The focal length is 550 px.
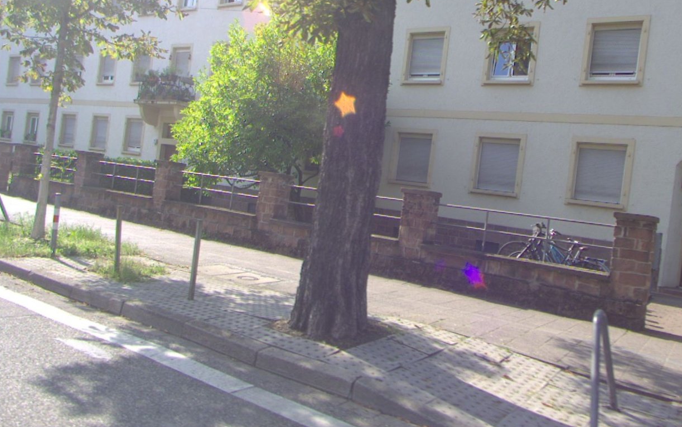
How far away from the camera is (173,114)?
23682 millimetres

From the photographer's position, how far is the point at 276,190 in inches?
465

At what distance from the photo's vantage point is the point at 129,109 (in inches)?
1005

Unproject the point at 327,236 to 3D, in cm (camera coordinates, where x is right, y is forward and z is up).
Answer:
(-11, 520, -21)

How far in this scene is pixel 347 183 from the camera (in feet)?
16.8

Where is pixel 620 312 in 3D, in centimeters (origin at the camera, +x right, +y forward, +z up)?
(400, 759, -136)

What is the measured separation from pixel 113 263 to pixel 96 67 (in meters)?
22.3

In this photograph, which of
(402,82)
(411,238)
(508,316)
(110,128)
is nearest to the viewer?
(508,316)

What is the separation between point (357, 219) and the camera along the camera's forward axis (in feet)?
16.9

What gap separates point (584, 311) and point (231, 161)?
1074 cm

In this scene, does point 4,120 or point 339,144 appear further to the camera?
point 4,120

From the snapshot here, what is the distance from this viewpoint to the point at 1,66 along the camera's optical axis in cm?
3315

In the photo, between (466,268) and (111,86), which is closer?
(466,268)

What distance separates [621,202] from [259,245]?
880 centimetres

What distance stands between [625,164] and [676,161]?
1113 mm

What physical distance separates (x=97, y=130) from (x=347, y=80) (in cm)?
2515

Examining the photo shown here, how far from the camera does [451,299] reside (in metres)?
8.55

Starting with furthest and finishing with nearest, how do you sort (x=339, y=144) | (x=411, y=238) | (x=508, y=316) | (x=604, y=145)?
(x=604, y=145)
(x=411, y=238)
(x=508, y=316)
(x=339, y=144)

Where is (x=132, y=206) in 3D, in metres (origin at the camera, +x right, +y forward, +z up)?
(-5.33, 14.69, 0.17)

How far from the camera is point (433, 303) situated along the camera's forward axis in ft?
26.1

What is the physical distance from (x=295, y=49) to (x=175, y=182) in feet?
30.1

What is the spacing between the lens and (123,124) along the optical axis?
2572cm

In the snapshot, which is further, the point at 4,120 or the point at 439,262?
the point at 4,120
